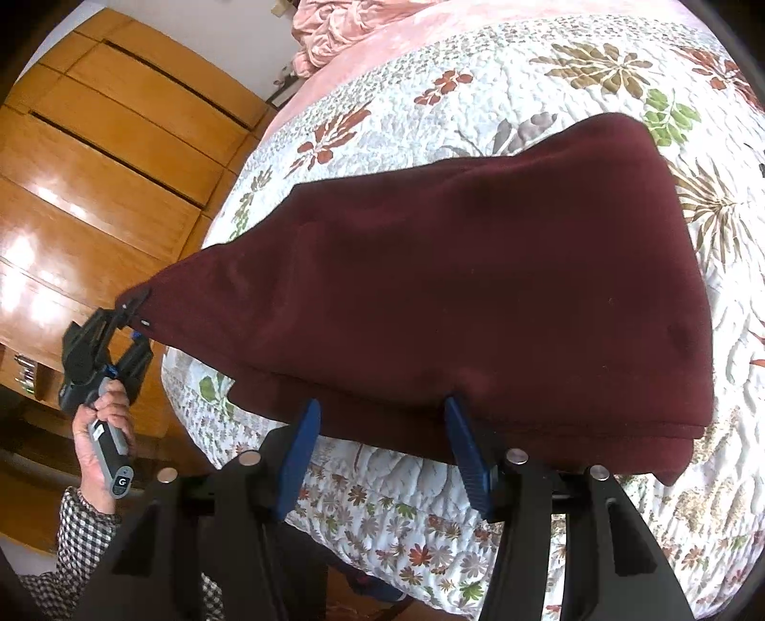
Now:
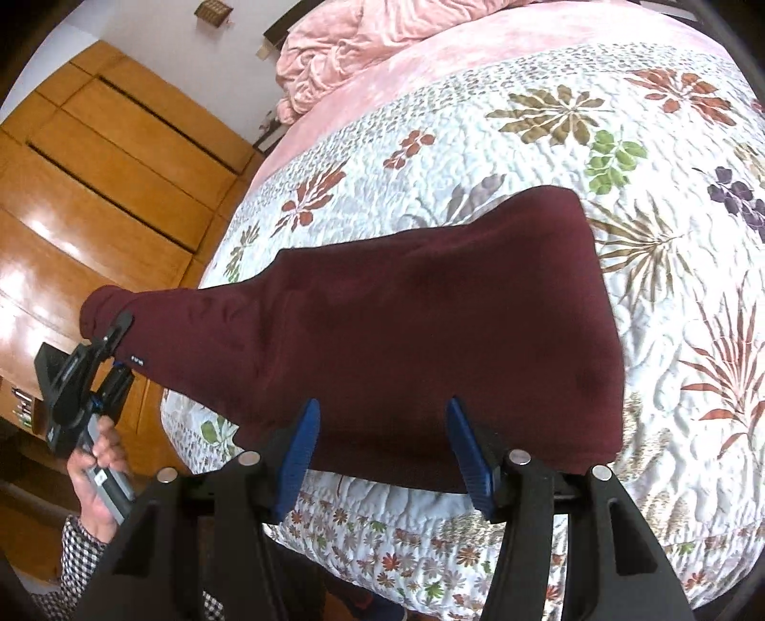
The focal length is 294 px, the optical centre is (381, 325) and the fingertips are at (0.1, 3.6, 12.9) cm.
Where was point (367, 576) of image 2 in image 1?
[388, 570]
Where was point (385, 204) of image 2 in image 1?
[418, 137]
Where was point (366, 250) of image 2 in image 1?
[398, 177]
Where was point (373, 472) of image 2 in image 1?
[400, 443]
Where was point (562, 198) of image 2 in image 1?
[636, 129]
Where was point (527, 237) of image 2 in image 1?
[599, 163]
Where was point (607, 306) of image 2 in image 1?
[692, 252]
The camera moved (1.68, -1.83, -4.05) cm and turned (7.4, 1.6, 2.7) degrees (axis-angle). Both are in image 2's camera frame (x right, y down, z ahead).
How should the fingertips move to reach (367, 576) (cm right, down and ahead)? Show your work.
Same point in image 1: (388, 570)
Lens distortion: too large to triangulate
Depth by eye ≈ 14.5 cm
Right of the camera ≈ -1.0 cm
Down from the camera ≈ 17.1 cm
From the fingertips = (right, down, depth) − fingertips = (-1.0, 17.1, 14.5) − (0.1, 3.6, 12.9) = (-1.1, 13.5, 1.6) cm
Is that point where the fingertips would close? no
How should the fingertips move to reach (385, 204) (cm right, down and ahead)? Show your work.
Same point in image 1: (418, 137)
Lens distortion: too large to triangulate
Depth by eye ≈ 30.3 cm
Right of the camera ≈ 0.4 cm
Down from the camera ≈ -13.3 cm
From the fingertips = (right, down, depth) − fingertips = (0.4, -13.3, 30.3) − (0.1, 3.6, 12.9) = (0.3, -16.9, 17.4) cm
Is that point where the fingertips would close? no
